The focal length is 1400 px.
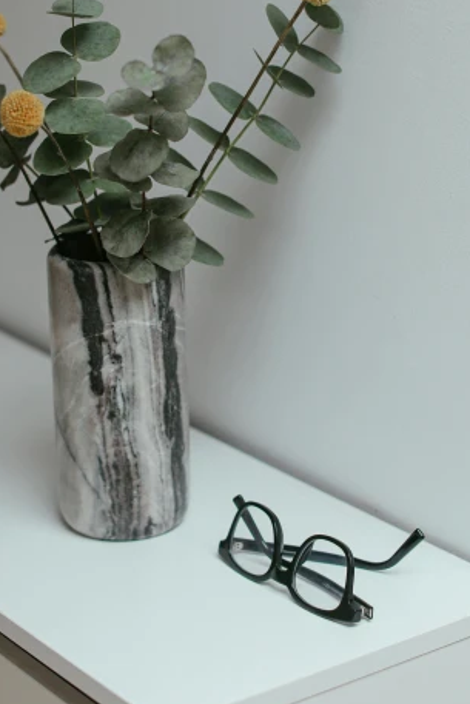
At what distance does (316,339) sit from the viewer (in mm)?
1229

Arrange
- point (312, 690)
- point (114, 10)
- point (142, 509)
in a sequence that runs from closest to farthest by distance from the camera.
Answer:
1. point (312, 690)
2. point (142, 509)
3. point (114, 10)

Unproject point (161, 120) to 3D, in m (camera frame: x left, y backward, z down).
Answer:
(0.05, -1.02, -0.17)

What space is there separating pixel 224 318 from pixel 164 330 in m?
0.25

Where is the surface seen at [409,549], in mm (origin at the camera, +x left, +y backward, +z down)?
(-134, -1083, 152)

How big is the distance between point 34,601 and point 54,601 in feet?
0.05

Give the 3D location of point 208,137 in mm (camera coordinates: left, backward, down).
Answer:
(21, -1132, -173)

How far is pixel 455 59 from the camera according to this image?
1.02 metres

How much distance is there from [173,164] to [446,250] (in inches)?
8.6

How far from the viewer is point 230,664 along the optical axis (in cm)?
97

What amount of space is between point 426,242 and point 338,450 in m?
0.23

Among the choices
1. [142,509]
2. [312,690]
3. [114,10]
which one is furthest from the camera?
[114,10]

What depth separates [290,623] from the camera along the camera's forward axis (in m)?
1.03

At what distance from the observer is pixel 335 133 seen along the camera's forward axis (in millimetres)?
1149

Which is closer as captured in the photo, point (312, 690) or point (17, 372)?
point (312, 690)

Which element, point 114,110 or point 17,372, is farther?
point 17,372

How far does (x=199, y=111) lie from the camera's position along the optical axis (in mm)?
1317

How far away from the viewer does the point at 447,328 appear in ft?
3.56

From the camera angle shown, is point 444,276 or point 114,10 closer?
point 444,276

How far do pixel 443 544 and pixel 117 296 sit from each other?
33 cm

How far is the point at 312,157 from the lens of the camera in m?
1.18

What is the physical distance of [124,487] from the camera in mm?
1130

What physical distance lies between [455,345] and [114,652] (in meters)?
0.34
